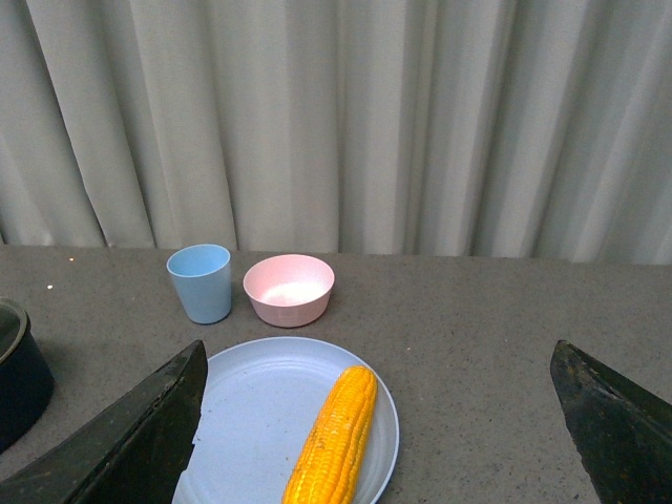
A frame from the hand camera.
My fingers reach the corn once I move 1.0 centimeters to the left, 23.2 centimeters down and 14.6 centimeters forward.
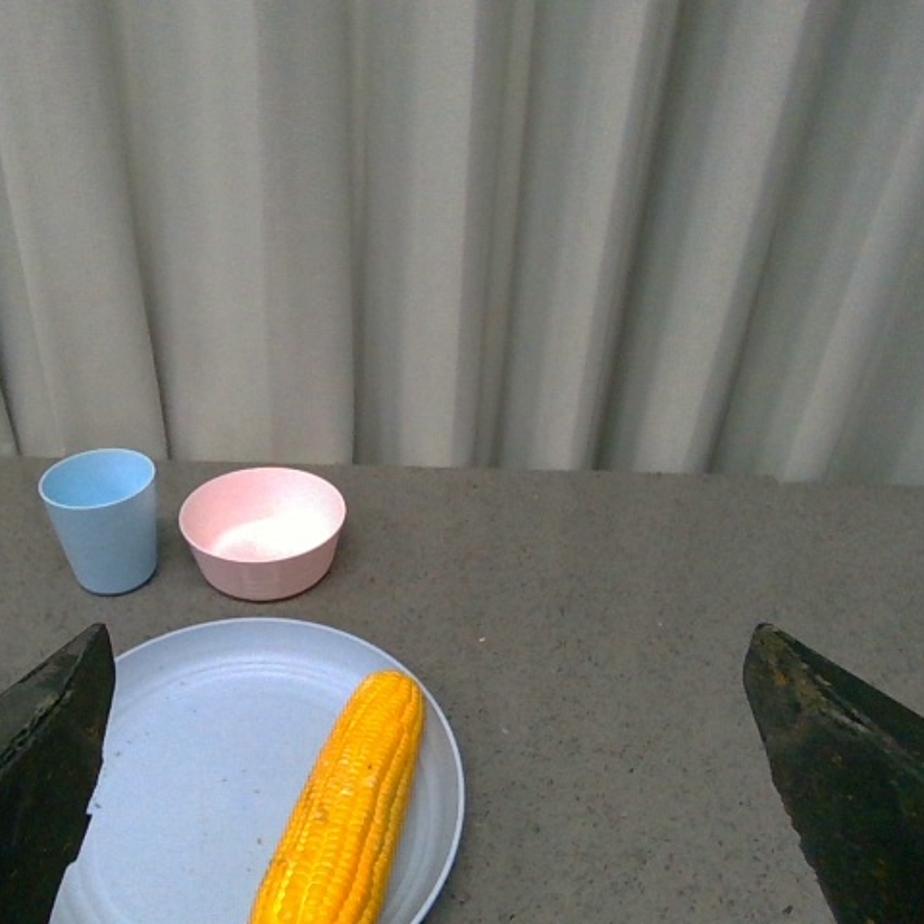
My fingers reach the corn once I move 1.0 centimeters to the left, 23.3 centimeters down and 15.1 centimeters forward.
